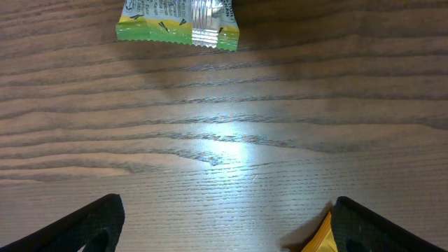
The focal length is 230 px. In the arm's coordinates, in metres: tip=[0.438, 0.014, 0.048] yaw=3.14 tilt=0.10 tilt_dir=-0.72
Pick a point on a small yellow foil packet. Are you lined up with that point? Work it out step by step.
Small yellow foil packet: at (190, 22)
Spot straight below the gripper: (230, 145)
Gap right in the image ≈ -0.019 m
Gap up in the image ≈ 0.072 m
Image right, in the arm's axes = (cos(yaw), sin(yaw)) = (cos(3.14), sin(3.14)) = (-1.000, 0.002)
Image up, in the arm's axes = (-sin(yaw), cos(yaw)) = (-0.002, -1.000)
Move = gap right × image right + gap up × image up = -0.019 × (-1.000, 0.002) + 0.072 × (-0.002, -1.000) = (0.019, -0.072) m
New position = tip + move = (0.438, 0.014) + (0.019, -0.072) = (0.457, -0.058) m
Length of the move = √(0.019² + (-0.072)²) = 0.074 m
Lined up (within 0.02 m)? 0.074 ≥ 0.02, so no
